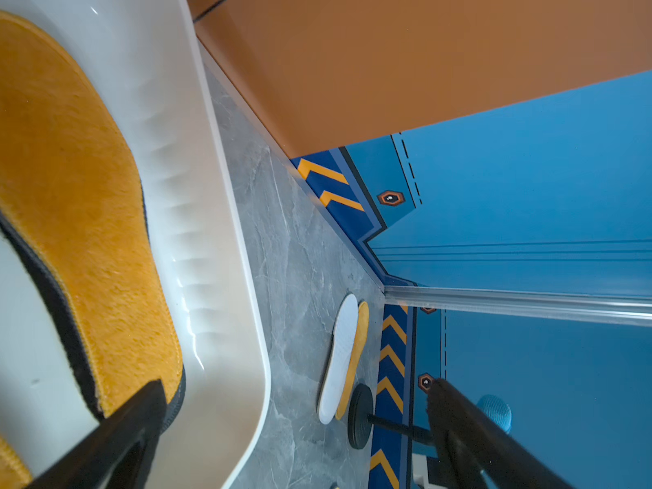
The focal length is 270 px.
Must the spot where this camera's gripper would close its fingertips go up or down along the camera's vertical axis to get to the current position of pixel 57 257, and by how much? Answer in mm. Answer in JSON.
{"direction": "up", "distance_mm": 42}

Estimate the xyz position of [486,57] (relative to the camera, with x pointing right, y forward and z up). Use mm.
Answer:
(146, 265, 161)

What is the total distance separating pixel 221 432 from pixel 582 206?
0.532m

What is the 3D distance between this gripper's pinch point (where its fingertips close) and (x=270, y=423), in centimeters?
30.2

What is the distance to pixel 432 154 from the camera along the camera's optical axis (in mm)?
380

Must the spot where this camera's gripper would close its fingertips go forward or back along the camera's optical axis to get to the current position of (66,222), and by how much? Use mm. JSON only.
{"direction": "forward", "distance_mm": 45}

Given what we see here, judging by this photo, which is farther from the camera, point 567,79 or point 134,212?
point 567,79

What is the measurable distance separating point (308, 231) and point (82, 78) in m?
0.322

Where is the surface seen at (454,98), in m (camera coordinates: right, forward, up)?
(0.134, 0.305, 0.146)

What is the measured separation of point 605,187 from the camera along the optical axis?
0.391 m

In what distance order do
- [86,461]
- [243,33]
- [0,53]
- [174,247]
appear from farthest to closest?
[243,33] > [174,247] > [0,53] > [86,461]

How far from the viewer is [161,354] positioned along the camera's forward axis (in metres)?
0.191

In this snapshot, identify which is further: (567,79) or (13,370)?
(567,79)

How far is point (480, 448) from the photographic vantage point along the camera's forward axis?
3.16 inches

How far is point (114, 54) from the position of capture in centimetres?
18.2

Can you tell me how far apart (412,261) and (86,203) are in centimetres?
64.7

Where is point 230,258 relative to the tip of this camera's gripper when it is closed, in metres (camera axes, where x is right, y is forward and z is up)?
(-0.068, 0.117, 0.038)

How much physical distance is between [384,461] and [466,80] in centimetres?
80.0

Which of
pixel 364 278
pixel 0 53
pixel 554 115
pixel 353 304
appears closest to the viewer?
pixel 0 53

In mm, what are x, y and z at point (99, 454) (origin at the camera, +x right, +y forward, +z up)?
(-52, 59, -46)

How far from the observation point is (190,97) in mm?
183

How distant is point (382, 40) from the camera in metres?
0.262

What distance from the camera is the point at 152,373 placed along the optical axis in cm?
18.4

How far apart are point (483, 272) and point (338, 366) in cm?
41.3

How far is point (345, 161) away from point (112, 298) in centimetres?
34.0

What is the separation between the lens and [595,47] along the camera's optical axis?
250 millimetres

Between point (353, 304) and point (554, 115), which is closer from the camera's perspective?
point (554, 115)
